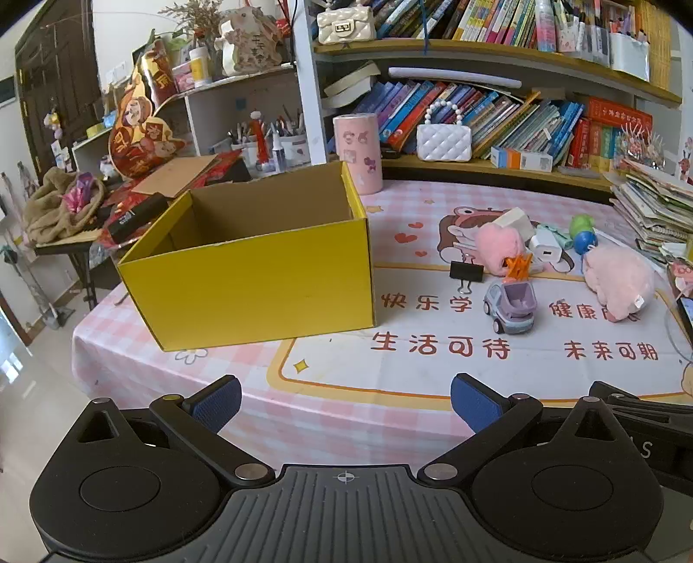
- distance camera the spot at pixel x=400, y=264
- About 42.3 centimetres from the camera.
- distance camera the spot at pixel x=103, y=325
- About 38.1 centimetres from the camera.
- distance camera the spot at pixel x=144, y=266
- About 26.1 centimetres from the camera.
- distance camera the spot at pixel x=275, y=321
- About 31.8 centimetres from the camera.
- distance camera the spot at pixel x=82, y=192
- About 81.3 centimetres from the camera.
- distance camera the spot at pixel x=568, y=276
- About 37.1 centimetres from the camera.
